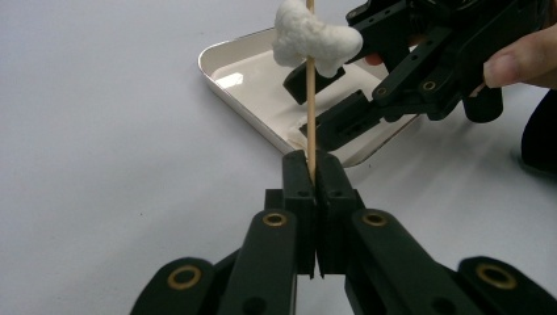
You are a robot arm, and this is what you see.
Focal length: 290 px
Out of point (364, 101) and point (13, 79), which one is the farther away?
Point (13, 79)
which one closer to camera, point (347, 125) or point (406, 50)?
Point (347, 125)
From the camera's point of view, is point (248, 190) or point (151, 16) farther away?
Point (151, 16)
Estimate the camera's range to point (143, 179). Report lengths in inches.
6.4 inches
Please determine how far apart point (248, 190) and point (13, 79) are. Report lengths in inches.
7.3 inches
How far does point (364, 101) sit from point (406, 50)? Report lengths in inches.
2.7 inches
